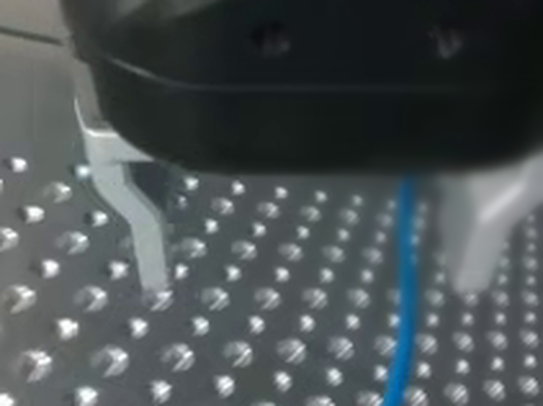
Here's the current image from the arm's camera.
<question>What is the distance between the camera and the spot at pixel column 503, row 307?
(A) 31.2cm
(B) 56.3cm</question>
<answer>A</answer>
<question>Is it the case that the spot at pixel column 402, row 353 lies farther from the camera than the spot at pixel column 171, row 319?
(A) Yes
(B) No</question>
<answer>A</answer>
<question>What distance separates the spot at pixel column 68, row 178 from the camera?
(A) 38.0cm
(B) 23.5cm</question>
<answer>B</answer>
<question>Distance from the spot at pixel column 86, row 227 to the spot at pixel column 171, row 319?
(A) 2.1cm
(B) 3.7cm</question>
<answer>B</answer>
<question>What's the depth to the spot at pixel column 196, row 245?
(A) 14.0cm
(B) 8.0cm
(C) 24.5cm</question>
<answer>C</answer>
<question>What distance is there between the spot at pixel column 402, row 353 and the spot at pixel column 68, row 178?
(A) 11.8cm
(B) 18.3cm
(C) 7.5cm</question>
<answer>A</answer>
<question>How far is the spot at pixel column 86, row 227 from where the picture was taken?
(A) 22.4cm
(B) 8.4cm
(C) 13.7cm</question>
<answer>A</answer>
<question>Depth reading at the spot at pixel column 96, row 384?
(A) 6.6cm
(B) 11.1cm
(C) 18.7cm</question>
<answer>C</answer>
